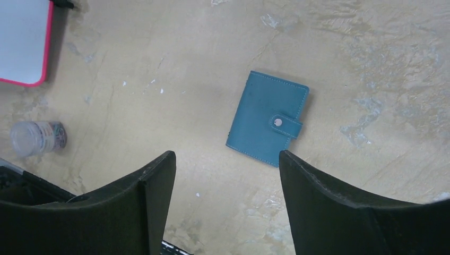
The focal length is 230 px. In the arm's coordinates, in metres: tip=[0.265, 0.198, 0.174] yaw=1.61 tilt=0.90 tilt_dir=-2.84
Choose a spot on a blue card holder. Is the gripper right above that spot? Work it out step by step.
Blue card holder: pixel (266, 126)
Going straight down, the gripper lands at: (264, 139)
Error right in the image ≈ 0.003 m
Error up in the image ≈ 0.017 m
Image right, in the arm's axes = (cos(yaw), sin(yaw)) = (cos(1.61), sin(1.61)) = (-0.039, 0.999)
Image up, in the arm's axes = (-sin(yaw), cos(yaw)) = (-0.999, -0.039)
Move = error right × image right + error up × image up = 0.003 × (-0.039, 0.999) + 0.017 × (-0.999, -0.039) = (-0.017, 0.002) m
New position = tip + move = (0.265, 0.198) + (-0.017, 0.002) = (0.248, 0.200) m
Distance to move = √((-0.017)² + 0.002²) = 0.017 m
Lined up (within 0.02 m)? 0.017 < 0.02, so yes
